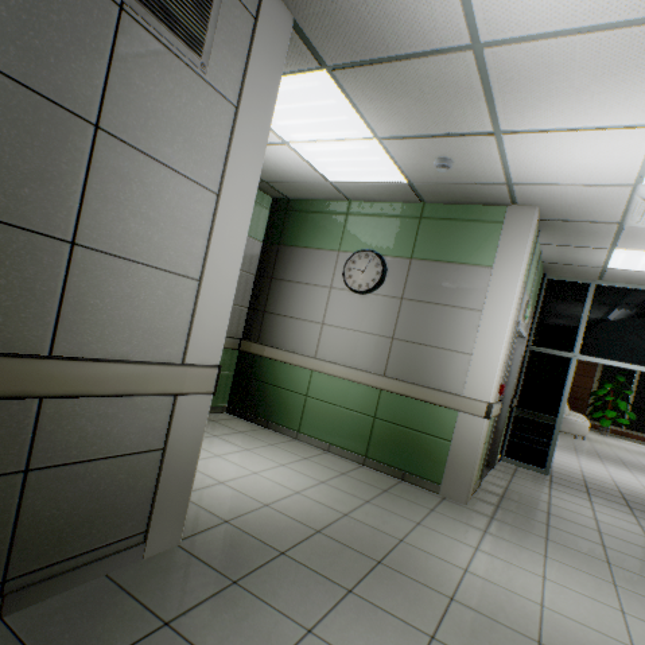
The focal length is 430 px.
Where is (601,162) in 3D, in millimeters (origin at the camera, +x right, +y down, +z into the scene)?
(2198, -1261, 3646)

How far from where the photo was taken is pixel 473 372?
15.9 feet

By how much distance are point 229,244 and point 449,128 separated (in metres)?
2.16

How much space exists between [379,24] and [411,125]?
113 centimetres

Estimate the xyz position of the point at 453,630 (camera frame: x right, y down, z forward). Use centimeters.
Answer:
(73, 175, 241)

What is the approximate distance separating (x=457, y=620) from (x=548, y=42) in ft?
10.8

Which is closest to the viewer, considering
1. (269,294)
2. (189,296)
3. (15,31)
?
(15,31)

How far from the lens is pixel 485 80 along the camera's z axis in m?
2.94

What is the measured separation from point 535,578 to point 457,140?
11.6 ft

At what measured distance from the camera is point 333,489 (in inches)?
165

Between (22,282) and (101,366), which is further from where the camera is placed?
(101,366)

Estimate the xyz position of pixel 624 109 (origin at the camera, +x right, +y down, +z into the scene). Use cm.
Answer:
(191, -135, 295)

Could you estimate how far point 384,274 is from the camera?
5438mm

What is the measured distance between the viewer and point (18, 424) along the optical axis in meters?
1.65

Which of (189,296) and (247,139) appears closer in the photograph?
(189,296)

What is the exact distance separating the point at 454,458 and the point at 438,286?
197cm

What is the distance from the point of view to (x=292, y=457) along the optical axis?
495cm

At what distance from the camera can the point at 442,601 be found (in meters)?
2.69

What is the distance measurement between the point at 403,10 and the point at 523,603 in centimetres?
373

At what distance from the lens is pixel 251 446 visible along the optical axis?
196 inches

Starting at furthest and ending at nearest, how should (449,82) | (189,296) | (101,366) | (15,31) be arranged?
(449,82) → (189,296) → (101,366) → (15,31)

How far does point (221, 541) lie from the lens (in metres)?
2.73

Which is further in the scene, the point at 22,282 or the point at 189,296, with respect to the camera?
the point at 189,296
